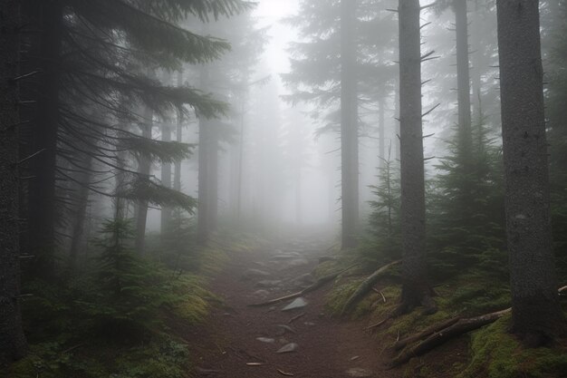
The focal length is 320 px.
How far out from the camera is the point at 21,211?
309 inches

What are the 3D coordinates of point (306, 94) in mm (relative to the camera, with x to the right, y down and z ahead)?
(1359, -5544, 18953)

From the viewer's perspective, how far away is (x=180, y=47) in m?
8.72

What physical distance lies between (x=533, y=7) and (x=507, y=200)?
9.08ft

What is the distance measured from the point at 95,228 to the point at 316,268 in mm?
13565

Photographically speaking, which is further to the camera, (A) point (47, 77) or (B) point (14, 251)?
(A) point (47, 77)

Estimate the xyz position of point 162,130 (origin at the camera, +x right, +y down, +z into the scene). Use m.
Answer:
(-7.08, -3.44, 18.84)

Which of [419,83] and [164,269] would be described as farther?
[164,269]

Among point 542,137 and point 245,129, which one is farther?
point 245,129

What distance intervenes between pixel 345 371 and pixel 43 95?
28.1 ft

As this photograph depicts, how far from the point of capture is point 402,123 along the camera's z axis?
7277 millimetres

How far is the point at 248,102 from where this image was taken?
124 ft

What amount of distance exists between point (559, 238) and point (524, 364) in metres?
3.20

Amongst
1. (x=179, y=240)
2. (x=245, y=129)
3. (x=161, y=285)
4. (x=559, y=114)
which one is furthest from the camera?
(x=245, y=129)

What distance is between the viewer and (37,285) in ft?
19.2

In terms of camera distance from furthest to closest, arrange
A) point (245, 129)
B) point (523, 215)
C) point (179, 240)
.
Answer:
point (245, 129)
point (179, 240)
point (523, 215)

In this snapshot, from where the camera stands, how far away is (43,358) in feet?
14.8

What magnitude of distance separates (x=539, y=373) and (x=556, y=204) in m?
4.10

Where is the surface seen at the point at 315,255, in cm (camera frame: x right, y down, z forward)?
(173, 355, 1730)

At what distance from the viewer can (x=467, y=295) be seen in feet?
19.2

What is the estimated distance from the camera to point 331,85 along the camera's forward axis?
63.4 ft

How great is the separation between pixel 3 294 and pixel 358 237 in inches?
400

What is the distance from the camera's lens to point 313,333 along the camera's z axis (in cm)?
759
